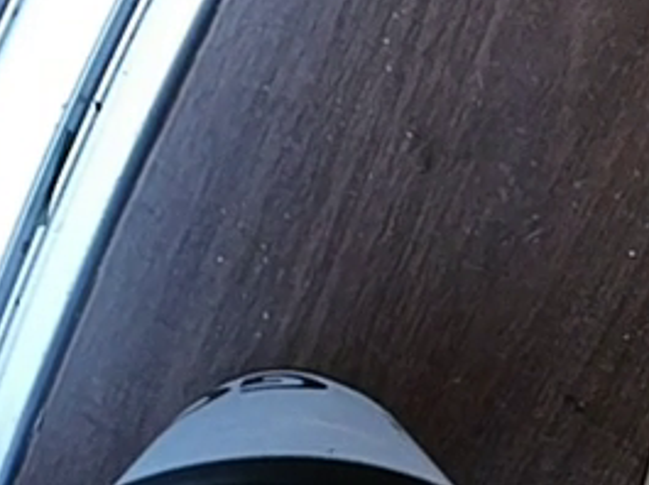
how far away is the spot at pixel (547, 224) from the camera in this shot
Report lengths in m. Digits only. 0.196
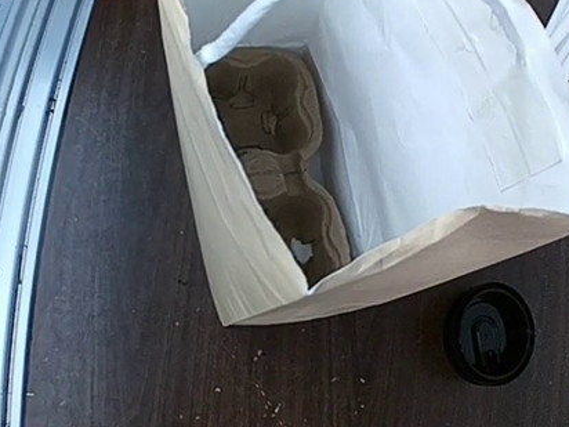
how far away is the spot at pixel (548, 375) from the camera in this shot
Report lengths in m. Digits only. 0.407
